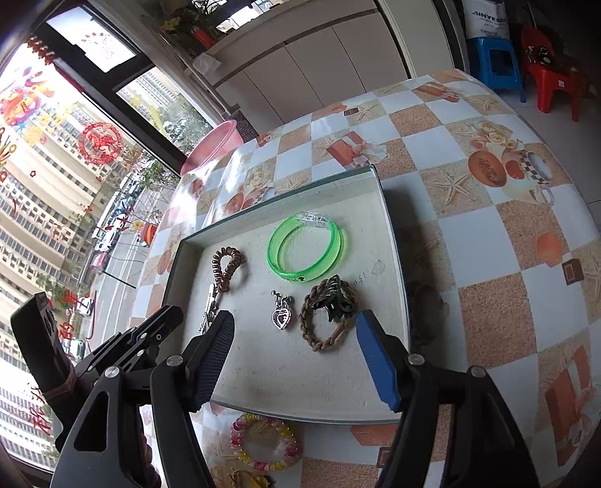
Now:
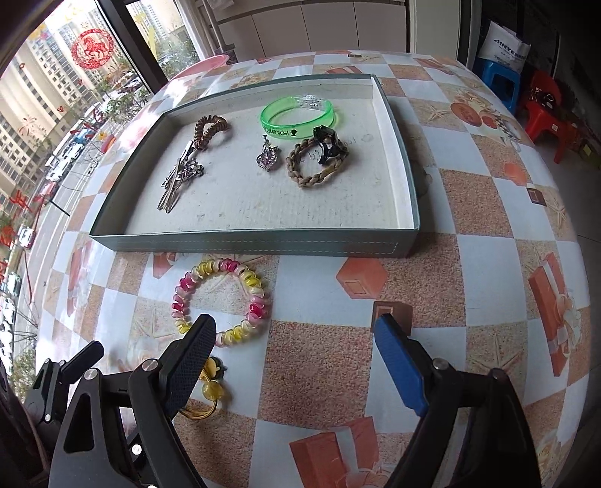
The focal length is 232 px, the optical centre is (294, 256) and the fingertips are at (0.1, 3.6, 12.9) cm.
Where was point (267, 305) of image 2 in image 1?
[300, 448]
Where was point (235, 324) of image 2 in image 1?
[277, 459]
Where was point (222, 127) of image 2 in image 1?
[238, 261]
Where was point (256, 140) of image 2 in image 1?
[269, 285]
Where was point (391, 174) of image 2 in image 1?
[403, 326]
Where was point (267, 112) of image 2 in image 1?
[274, 246]
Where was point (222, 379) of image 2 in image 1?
[273, 486]
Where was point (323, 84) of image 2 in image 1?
[323, 190]
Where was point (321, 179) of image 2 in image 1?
[332, 342]
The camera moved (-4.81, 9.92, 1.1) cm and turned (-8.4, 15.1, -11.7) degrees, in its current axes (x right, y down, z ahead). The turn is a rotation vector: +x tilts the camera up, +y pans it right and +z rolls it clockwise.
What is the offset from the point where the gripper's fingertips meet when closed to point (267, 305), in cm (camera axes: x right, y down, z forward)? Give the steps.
Match in image 1: (300, 448)
Lens distortion: too large to triangulate
Depth by eye ≈ 14.5 cm
Right of the camera = (x - centre x) · depth / focal length = (267 - 294) · 14.5 / 232 = -1.7 cm
Down from the camera = (y - centre y) · depth / focal length = (305 - 256) · 14.5 / 232 = 3.1 cm
Offset = (right, down, depth) - fingertips = (-1.7, 3.1, 14.5) - (0.1, 3.6, 12.9) = (-1.8, -0.5, 1.6) cm
Would the fingertips close on that exact spot? no
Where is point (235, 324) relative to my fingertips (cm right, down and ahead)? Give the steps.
Match in image 1: (277, 459)
Lens distortion: too large to triangulate
Depth by eye ≈ 14.4 cm
Right of the camera ≈ -3.9 cm
Down from the camera ≈ 4.4 cm
Offset = (right, down, depth) - fingertips = (-3.9, 4.4, 14.4) - (0.1, 3.6, 12.9) = (-4.0, 0.8, 1.5) cm
Would the fingertips close on that exact spot? maybe
